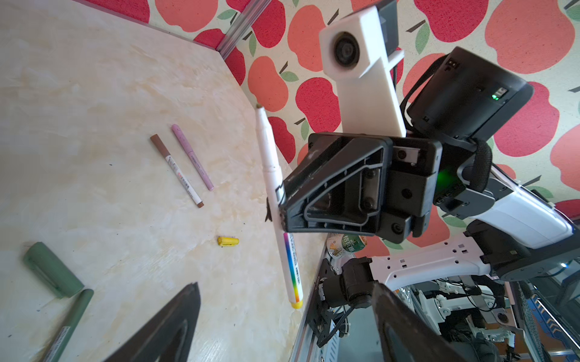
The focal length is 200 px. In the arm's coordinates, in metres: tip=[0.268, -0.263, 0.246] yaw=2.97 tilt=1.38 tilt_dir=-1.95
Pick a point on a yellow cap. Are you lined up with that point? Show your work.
Yellow cap: at (224, 242)
Where the gripper would land if it went straight down: (112, 360)
Error right in the picture ~ 0.088 m
Error up in the picture ~ 0.156 m
Picture right, in the arm's axes = (cos(yaw), sin(yaw)) = (cos(2.97), sin(2.97)) = (-0.985, 0.171)
Picture up, in the arm's axes = (-sin(yaw), cos(yaw)) = (-0.171, -0.985)
Move = error right * picture right + error up * picture up = 0.088 * (-0.985, 0.171) + 0.156 * (-0.171, -0.985) = (-0.113, -0.139) m
New position = tip + move = (0.268, -0.263) + (-0.113, -0.139) = (0.155, -0.402) m
Distance to move = sqrt((-0.113)**2 + (-0.139)**2) = 0.179 m
Lined up (within 0.02 m)? 0.179 >= 0.02, so no
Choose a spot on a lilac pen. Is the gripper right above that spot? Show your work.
Lilac pen: at (176, 128)
Where the gripper would land if it went straight down: (112, 360)
Error right in the picture ~ -0.068 m, ignoring height (the point only appears right of the landing spot because of the viewpoint)
Error up in the picture ~ 0.311 m
Picture right, in the arm's axes = (cos(yaw), sin(yaw)) = (cos(2.97), sin(2.97)) = (-0.985, 0.171)
Picture up, in the arm's axes = (-sin(yaw), cos(yaw)) = (-0.171, -0.985)
Move = error right * picture right + error up * picture up = -0.068 * (-0.985, 0.171) + 0.311 * (-0.171, -0.985) = (0.014, -0.318) m
New position = tip + move = (0.268, -0.263) + (0.014, -0.318) = (0.282, -0.581) m
Distance to move = sqrt(0.014**2 + (-0.318)**2) = 0.318 m
Lined up (within 0.02 m)? 0.318 >= 0.02, so no
